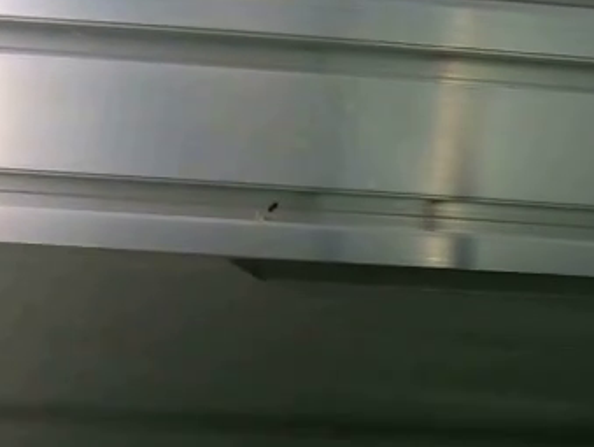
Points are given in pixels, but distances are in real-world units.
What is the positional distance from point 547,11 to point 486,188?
0.169 ft

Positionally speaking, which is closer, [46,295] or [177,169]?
[46,295]

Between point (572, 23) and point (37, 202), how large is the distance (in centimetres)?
15.9

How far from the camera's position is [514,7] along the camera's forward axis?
0.203 metres

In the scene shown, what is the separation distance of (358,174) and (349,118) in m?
0.016

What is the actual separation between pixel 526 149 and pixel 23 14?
0.146 meters

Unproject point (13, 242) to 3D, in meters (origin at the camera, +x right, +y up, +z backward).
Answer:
(-0.081, -0.005, -0.191)

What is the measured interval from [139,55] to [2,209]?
0.059m

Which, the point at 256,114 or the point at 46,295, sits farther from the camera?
the point at 256,114

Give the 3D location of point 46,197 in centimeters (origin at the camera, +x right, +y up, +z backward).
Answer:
(-7.2, 0.8, -19.3)

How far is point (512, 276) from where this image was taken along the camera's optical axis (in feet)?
0.689

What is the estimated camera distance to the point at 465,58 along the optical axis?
0.668 feet

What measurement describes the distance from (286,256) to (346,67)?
0.056 metres

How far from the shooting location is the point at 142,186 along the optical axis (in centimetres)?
19.8

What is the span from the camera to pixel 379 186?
202 millimetres

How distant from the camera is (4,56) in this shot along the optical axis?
0.603 ft

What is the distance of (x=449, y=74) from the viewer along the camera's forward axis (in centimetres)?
20.3

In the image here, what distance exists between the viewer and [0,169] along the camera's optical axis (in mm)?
187

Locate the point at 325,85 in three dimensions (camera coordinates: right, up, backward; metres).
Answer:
(0.007, 0.038, -0.198)

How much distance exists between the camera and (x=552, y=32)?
8.08 inches
